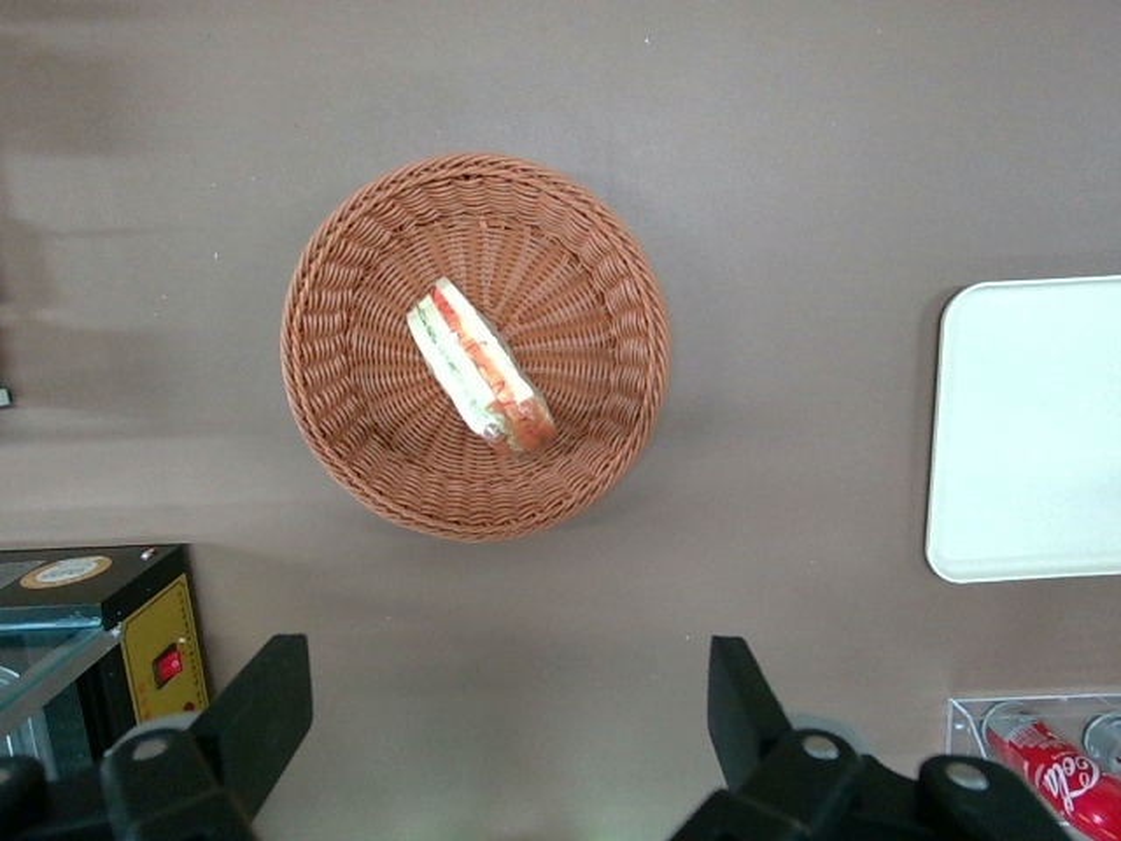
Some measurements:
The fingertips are 42.4cm off the work surface.
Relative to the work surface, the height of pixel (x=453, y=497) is 3.1cm.
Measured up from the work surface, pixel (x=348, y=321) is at 2.1cm.
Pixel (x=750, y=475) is 0.0cm above the work surface.
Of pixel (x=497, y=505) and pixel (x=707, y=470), pixel (x=707, y=470) is lower.
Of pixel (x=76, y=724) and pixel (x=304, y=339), pixel (x=304, y=339) is lower.
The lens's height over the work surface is 57.2cm.
